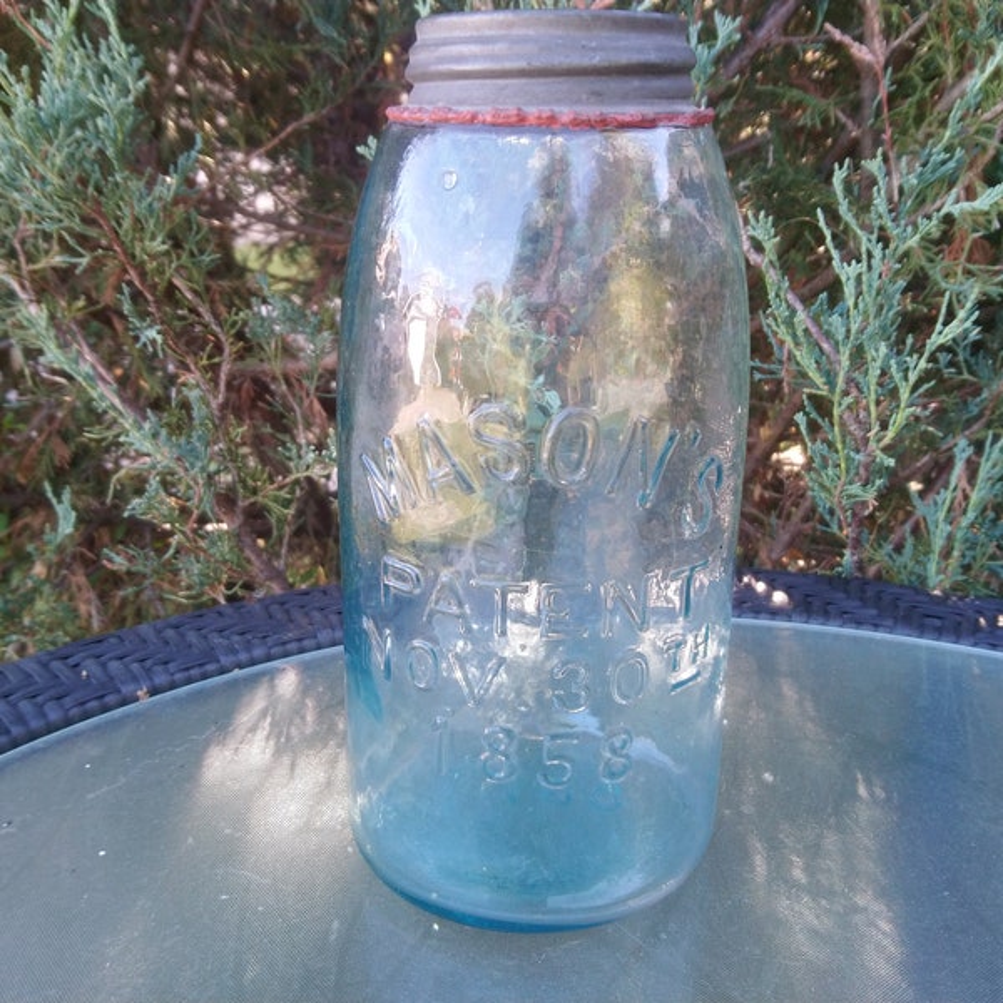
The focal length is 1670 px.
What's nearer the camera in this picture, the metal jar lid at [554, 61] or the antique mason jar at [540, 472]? metal jar lid
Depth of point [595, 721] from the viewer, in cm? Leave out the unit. 48.9
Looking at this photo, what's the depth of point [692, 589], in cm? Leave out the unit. 48.4
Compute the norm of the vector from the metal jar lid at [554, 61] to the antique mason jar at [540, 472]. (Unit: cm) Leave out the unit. 11.9
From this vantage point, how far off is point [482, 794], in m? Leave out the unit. 0.479
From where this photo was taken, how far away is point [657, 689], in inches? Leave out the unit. 19.4
